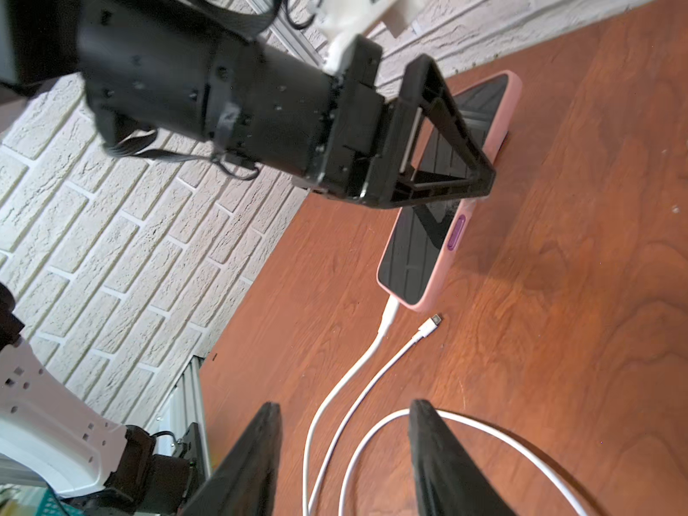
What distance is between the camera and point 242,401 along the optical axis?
1.533 ft

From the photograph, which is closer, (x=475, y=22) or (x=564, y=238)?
(x=564, y=238)

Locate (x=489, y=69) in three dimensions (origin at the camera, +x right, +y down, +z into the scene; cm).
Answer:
(22.0, -26.7, 43.1)

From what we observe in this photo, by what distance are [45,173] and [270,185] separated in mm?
401

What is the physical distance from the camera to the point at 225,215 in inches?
26.70

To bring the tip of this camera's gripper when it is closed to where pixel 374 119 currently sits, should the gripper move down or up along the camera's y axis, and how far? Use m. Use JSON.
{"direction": "up", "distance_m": 0.113}

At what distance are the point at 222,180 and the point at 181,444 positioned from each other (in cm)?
48.9

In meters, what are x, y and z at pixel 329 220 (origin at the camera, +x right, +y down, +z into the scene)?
(-0.028, -0.068, 0.562)

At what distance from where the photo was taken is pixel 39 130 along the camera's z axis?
19.81 inches

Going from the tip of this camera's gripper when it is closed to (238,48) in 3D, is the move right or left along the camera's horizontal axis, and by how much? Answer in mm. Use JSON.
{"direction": "left", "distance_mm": 52}

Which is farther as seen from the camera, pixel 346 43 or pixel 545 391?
pixel 545 391

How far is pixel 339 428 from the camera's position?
30.2 centimetres

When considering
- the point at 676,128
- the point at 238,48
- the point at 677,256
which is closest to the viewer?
the point at 238,48

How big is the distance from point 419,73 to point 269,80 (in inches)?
2.87

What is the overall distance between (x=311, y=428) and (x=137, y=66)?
0.334 meters

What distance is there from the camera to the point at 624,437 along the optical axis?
0.162m

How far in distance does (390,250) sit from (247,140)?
0.450 ft

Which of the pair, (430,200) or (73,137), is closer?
(430,200)

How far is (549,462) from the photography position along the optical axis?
0.179 m

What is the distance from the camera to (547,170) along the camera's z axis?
27.6 cm

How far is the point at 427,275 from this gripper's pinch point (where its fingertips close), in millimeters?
107

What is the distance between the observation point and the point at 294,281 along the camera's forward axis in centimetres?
54.3

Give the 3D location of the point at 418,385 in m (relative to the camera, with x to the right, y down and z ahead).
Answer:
(0.068, 0.108, 0.265)

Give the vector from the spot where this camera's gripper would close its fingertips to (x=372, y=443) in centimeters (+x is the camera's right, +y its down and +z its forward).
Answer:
(2.4, 11.2, 17.5)

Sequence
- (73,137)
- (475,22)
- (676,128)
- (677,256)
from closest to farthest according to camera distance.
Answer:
1. (677,256)
2. (676,128)
3. (475,22)
4. (73,137)

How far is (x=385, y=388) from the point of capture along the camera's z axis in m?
0.290

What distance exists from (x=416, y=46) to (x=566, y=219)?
435mm
